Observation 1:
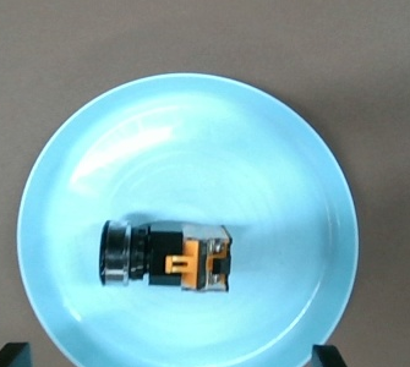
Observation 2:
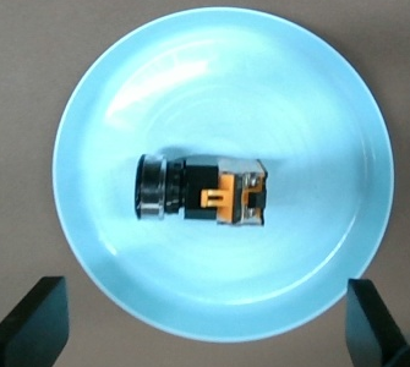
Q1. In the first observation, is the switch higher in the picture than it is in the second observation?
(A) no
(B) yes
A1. (A)

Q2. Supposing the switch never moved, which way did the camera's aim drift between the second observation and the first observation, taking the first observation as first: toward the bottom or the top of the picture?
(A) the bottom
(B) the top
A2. (A)

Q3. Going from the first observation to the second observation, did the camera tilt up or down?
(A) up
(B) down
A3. (B)

